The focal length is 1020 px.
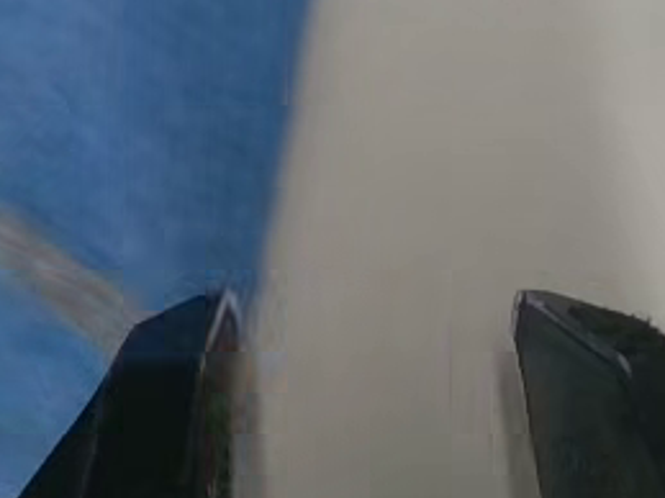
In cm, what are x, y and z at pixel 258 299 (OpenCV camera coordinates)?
(-0.9, 0.6, 12.0)

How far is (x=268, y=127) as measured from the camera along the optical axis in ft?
0.42

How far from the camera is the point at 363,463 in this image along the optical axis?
0.360 feet

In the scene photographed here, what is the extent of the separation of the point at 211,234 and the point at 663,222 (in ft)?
0.17

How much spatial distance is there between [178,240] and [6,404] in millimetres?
27

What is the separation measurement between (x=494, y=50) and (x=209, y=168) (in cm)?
4.0

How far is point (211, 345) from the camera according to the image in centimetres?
8.4

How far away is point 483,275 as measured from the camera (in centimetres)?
11.9

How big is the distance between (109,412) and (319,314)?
0.05m

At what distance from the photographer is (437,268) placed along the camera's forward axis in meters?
0.12

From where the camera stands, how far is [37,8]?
0.14 metres

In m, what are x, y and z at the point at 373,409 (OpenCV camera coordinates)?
(0.004, 0.017, 0.113)

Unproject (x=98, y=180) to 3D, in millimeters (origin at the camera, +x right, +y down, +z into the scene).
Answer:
(-29, -8, 124)

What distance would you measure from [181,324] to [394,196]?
44 millimetres

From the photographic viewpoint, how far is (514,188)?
0.12 meters

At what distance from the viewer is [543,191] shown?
0.12m

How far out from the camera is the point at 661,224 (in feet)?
0.39
